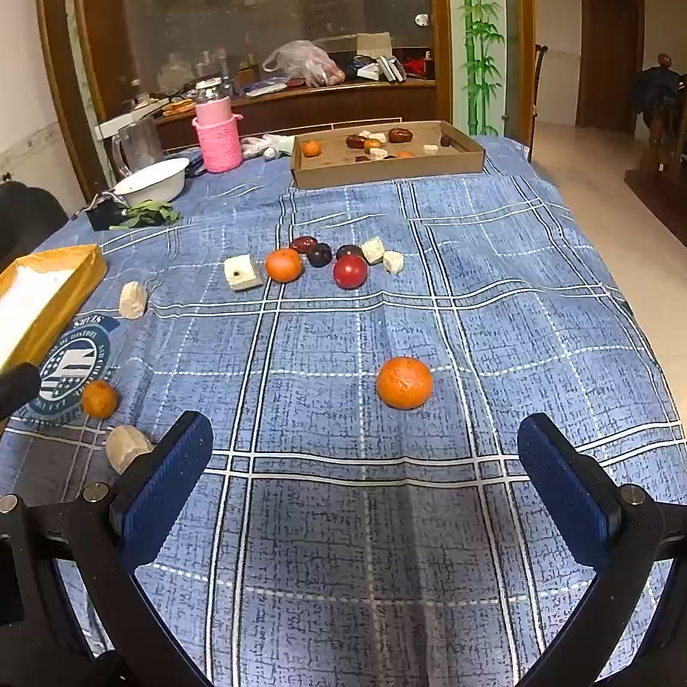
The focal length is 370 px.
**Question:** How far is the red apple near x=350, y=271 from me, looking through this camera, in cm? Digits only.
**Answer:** 32.3

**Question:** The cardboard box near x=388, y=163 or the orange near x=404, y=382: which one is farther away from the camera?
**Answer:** cardboard box

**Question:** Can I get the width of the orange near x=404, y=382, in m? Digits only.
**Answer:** 0.036

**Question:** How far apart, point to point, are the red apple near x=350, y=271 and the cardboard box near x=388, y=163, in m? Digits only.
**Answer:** 0.261

